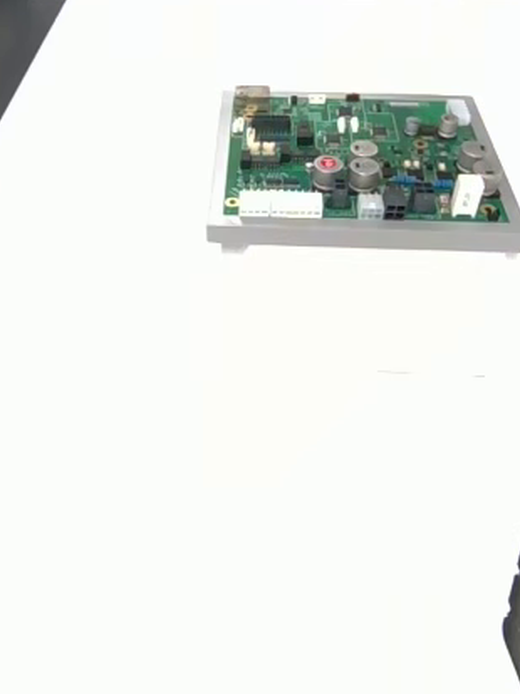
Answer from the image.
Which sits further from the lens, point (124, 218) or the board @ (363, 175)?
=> Point (124, 218).
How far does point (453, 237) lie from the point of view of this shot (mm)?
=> 393 mm.
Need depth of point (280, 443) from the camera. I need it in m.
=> 0.479 m.
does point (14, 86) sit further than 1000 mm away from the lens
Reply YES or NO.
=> YES.
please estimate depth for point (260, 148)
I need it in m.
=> 0.443 m.
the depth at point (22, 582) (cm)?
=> 41.4 cm.
